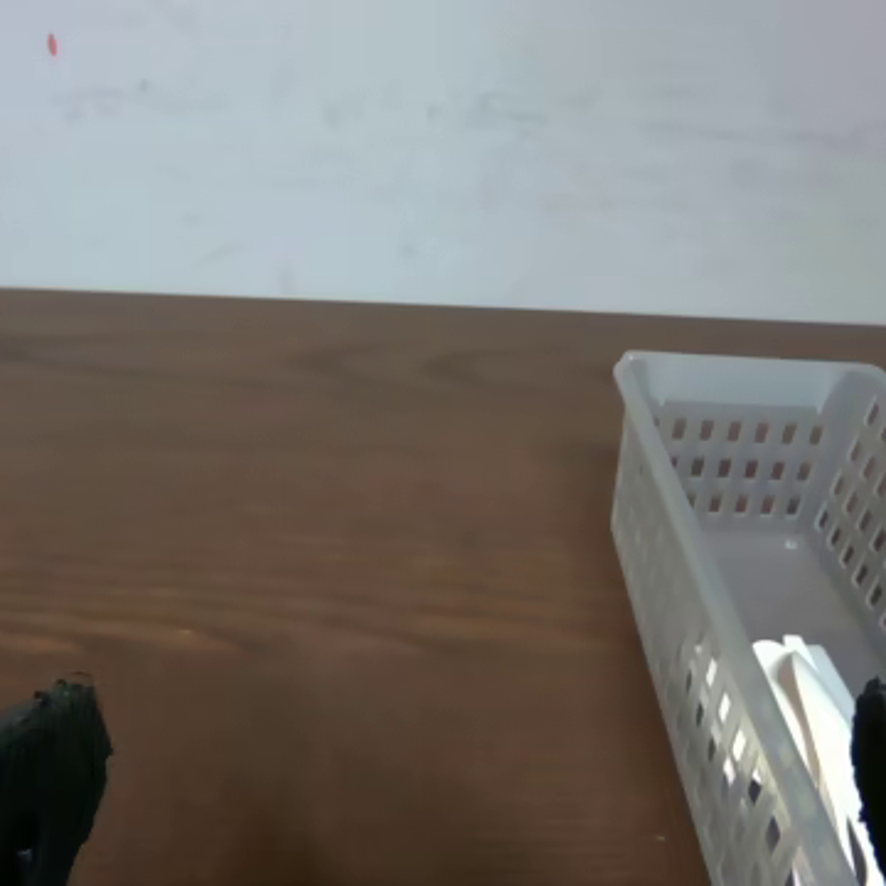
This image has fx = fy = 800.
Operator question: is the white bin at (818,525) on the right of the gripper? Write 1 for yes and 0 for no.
1
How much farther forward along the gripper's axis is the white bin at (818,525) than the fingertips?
Approximately 26.0 cm
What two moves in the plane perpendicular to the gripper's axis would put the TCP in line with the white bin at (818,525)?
Right: 16.9 cm / down: 13.4 cm
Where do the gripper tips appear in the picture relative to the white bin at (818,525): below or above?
Below
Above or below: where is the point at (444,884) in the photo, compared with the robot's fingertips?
Below
